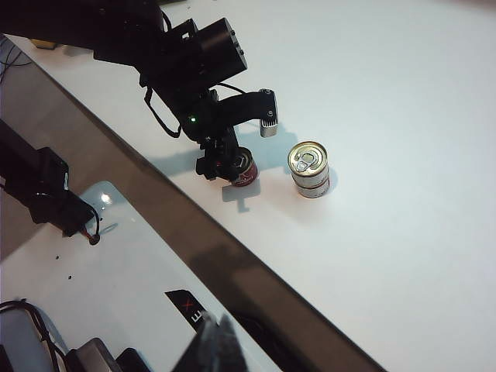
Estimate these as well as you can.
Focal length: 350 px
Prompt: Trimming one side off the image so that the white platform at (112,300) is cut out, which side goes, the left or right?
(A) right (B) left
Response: B

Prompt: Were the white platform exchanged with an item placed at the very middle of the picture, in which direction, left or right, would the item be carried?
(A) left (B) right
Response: A

